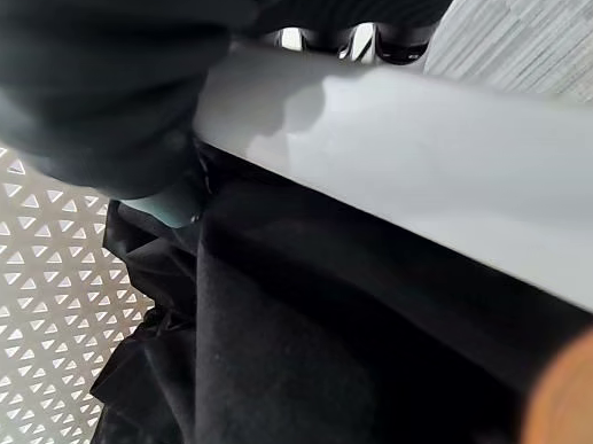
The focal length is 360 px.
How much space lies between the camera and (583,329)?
0.079m

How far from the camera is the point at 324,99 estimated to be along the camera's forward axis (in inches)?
3.20

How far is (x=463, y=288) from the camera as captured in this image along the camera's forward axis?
8.9cm

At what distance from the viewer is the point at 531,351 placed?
0.277 ft

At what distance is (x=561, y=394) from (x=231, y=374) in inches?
2.97

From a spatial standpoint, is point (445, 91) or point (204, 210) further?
point (204, 210)

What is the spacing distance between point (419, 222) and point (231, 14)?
5.3 cm

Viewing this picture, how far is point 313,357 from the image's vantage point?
85mm

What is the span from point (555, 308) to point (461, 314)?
1.9 cm

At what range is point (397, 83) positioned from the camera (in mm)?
74

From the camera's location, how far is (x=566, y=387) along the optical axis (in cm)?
8.4

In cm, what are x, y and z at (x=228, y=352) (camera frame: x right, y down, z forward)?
(-1.6, 3.1, 8.6)

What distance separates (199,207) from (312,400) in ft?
0.190

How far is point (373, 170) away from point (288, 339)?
44mm

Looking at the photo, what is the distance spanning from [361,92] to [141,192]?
5.4 cm

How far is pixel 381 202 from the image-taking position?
8.0 centimetres

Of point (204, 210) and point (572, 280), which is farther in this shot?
point (204, 210)

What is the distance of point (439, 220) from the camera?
0.244 ft

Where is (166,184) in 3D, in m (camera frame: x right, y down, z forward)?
(-0.031, -0.009, 0.085)

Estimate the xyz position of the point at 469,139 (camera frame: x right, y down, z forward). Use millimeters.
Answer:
(33, -16, 70)

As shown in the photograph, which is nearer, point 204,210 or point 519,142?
point 519,142
